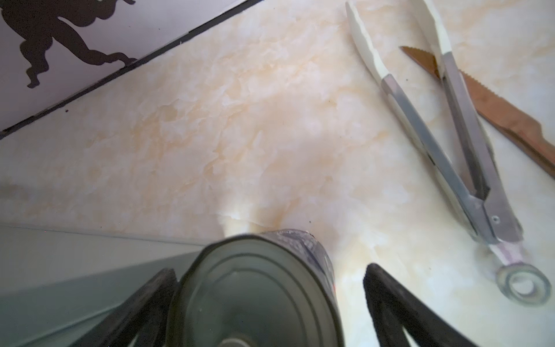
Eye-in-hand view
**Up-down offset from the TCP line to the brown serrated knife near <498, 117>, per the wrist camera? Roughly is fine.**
Offset is 0.05 meters up.

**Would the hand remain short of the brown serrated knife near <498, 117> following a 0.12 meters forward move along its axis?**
no

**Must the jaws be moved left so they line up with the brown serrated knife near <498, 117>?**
no

